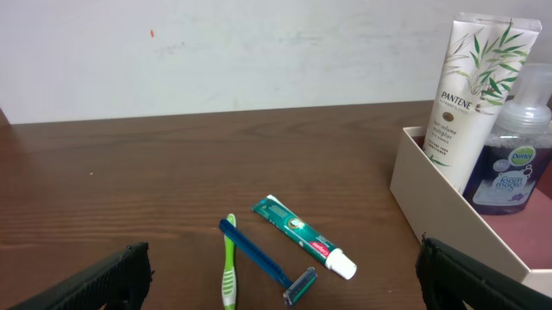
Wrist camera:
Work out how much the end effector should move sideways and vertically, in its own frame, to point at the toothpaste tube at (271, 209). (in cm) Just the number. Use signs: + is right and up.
-0.8, -13.0
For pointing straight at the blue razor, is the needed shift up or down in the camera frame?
down
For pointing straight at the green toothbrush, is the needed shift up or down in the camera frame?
down
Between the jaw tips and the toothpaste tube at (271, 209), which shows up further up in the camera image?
the toothpaste tube at (271, 209)
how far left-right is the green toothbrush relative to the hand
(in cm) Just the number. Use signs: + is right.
-4.4
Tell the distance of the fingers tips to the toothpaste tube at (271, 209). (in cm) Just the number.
23.6
